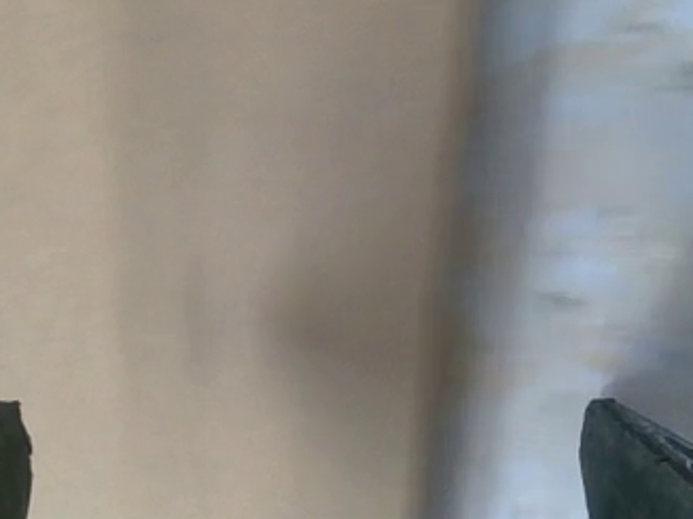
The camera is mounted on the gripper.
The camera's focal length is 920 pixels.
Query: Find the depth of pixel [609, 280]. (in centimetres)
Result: 14.3 centimetres.
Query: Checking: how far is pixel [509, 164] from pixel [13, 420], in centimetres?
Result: 8.7 centimetres.
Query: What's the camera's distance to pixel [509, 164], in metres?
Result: 0.146 metres.
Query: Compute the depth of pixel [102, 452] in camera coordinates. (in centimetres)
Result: 21.9 centimetres.
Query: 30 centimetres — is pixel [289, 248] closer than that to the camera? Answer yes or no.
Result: Yes.
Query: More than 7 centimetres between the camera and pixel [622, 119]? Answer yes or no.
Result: Yes.
